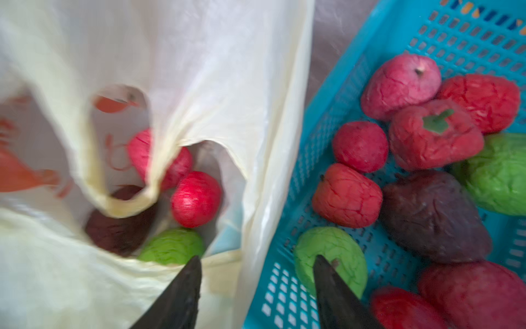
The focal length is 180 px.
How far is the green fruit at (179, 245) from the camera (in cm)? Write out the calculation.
Physical size ≈ 5.7 cm
Endpoints: (144, 247), (203, 245)
Apparent size = √((203 - 144)² + (247 - 245)²) = 59 px
Depth = focal length · physical size / apparent size = 180 · 5.7 / 59 = 17.4 cm
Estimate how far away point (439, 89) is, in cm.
20.1
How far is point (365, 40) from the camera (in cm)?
15.8
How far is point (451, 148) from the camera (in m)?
0.17
